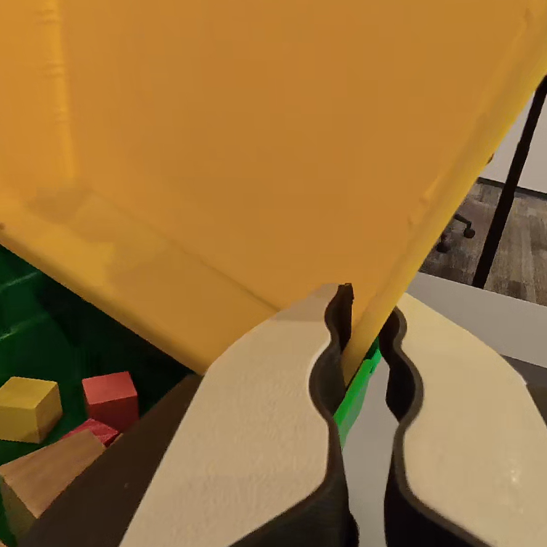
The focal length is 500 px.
The depth at pixel <278, 413> is 0.085 meters.
The depth of pixel <104, 284> is 0.238 meters.
The actual distance between pixel <104, 284> and pixel <278, 413> is close to 0.170 meters.
From the look of it, pixel <417, 474> is 0.069 meters from the camera.
Pixel <89, 397> sits 0.288 meters from the camera.
Pixel <233, 169> has a depth from the camera of 0.212 meters.
The distance between the camera and pixel <22, 33> comes out to 0.234 meters.
The estimated depth of pixel <199, 119> from the camera is 0.213 meters.
